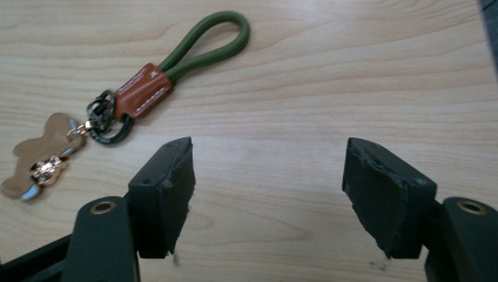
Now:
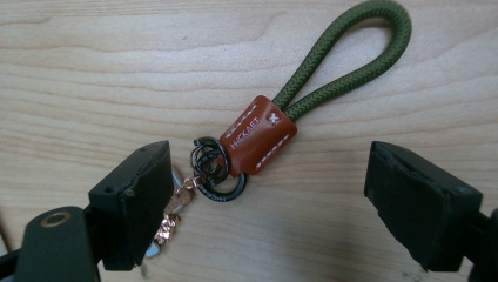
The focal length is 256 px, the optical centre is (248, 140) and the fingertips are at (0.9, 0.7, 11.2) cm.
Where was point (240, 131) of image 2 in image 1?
[129, 85]
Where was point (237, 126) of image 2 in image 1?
[129, 83]
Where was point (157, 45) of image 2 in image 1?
[89, 41]
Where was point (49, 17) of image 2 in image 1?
[17, 24]
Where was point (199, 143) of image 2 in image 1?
[98, 97]
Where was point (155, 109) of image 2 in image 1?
[74, 81]
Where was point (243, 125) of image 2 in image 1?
[133, 81]
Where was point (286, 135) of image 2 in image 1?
[162, 88]
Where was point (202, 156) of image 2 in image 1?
[98, 105]
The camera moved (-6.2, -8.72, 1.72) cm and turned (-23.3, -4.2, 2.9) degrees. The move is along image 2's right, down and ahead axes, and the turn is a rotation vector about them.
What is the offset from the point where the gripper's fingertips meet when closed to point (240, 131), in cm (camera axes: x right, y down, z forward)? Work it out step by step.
Match in image 1: (129, 85)
Lens distortion: small
Corrected for the turn = (129, 85) rotated by (23.3, 4.2, -2.9) degrees = (126, -30)
Disparity in y = -30 - 131 = -161 px
Pixels from centre = -30 - 140 = -170 px
Depth = (focal length * move down - pixels from centre * move ahead) / disparity = (256 * (-8.72) - (-170) * 1.72) / (-161) = (-2232.32 - (-292.4)) / (-161) = -1939.92 / (-161) = 12.0 cm
Right of the camera = (x - centre x) * depth / focal length = (240 - 248) * 12.0 / 256 = -0.4 cm
Down from the camera = (y - centre y) * depth / focal length = (131 - 140) * 12.0 / 256 = -0.4 cm
Offset = (right, down, depth) - fingertips = (-0.4, -0.4, 12.0) - (0.9, 0.7, 11.2) = (-1.3, -1.1, 0.8) cm
Would the fingertips close on that exact spot? maybe
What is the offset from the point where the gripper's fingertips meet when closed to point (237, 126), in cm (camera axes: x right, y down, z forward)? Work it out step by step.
Match in image 1: (129, 83)
Lens distortion: small
Corrected for the turn = (129, 83) rotated by (23.3, 4.2, -2.9) degrees = (125, -33)
Disparity in y = -33 - 126 = -159 px
Pixels from centre = -33 - 140 = -173 px
Depth = (focal length * move down - pixels from centre * move ahead) / disparity = (256 * (-8.72) - (-173) * 1.72) / (-159) = (-2232.32 - (-297.56)) / (-159) = -1934.76 / (-159) = 12.2 cm
Right of the camera = (x - centre x) * depth / focal length = (237 - 248) * 12.2 / 256 = -0.5 cm
Down from the camera = (y - centre y) * depth / focal length = (126 - 140) * 12.2 / 256 = -0.7 cm
Offset = (right, down, depth) - fingertips = (-0.5, -0.7, 12.2) - (0.9, 0.7, 11.2) = (-1.4, -1.4, 1.0) cm
Would the fingertips close on that exact spot? maybe
